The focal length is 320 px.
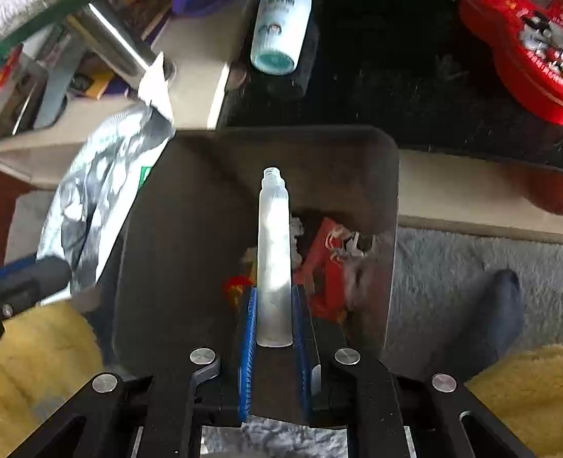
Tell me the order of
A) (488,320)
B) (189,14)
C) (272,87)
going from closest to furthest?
1. (272,87)
2. (189,14)
3. (488,320)

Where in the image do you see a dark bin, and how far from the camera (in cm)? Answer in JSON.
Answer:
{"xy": [178, 241], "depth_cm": 21.6}

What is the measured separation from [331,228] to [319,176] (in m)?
0.034

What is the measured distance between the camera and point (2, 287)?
92mm

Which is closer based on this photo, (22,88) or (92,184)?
(92,184)

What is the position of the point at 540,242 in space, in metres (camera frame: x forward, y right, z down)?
(0.341, 0.371, 0.022)

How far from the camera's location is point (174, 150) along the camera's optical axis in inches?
9.07

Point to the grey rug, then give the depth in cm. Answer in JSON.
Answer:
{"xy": [528, 261], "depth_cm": 34.4}

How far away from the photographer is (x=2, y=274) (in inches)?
3.83

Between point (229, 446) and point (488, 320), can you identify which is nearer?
point (488, 320)

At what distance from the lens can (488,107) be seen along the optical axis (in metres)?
0.197

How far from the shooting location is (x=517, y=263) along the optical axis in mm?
349

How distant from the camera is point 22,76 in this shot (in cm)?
34.5

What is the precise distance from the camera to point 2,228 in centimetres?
60.1

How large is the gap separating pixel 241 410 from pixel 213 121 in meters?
0.225

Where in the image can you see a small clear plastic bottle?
(275, 257)

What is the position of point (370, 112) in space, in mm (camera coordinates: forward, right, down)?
(218, 66, -86)

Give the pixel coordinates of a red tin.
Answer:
[539,54]

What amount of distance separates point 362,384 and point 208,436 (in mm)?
450

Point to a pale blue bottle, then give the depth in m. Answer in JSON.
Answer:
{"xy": [280, 25], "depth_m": 0.208}

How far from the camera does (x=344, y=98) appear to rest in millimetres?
225

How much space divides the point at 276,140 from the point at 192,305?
126mm
